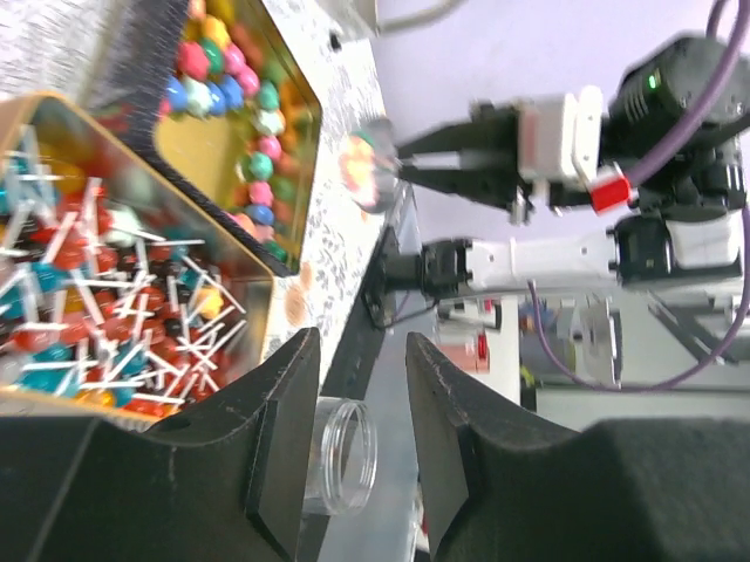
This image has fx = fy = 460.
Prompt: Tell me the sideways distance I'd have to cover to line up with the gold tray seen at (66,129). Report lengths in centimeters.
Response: 13.1 centimeters to the left.

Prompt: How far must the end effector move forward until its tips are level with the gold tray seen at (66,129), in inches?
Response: 3.9 inches.

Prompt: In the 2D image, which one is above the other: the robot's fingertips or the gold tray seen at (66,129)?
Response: The gold tray seen at (66,129).

